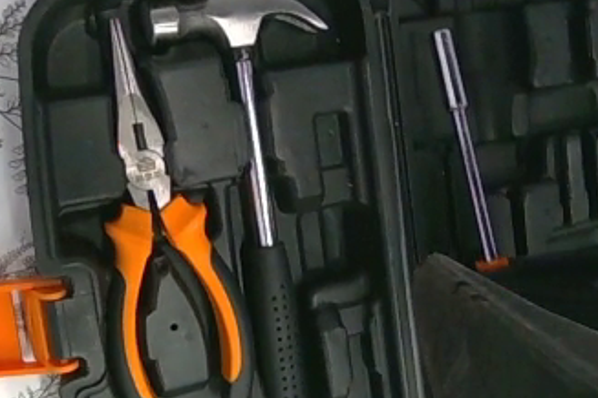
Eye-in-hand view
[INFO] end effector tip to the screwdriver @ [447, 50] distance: 217 mm
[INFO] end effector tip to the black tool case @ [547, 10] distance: 255 mm
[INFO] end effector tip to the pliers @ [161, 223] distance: 129 mm
